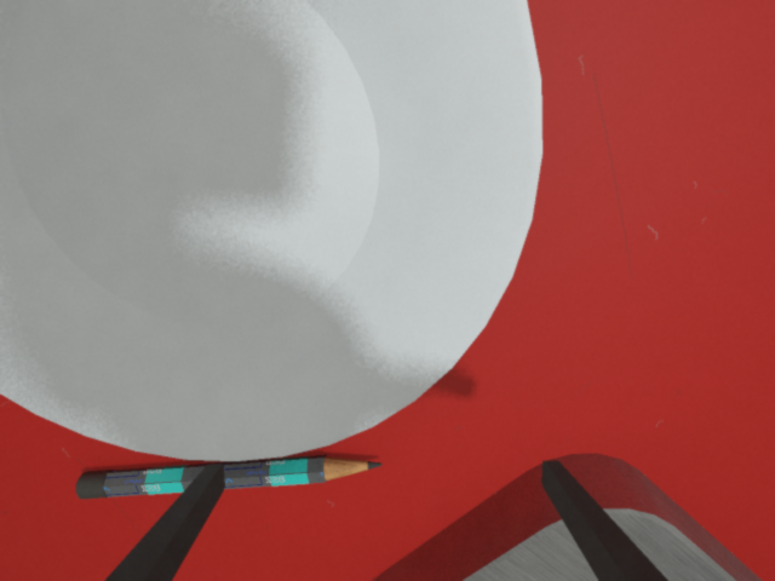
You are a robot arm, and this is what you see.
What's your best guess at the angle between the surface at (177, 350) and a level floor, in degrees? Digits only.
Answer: 22
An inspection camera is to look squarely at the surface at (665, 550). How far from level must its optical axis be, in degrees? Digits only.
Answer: 90
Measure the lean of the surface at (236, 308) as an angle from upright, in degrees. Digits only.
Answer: 90
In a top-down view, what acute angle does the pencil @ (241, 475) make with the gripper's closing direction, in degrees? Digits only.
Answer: 6
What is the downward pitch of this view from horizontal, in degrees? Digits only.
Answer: 66
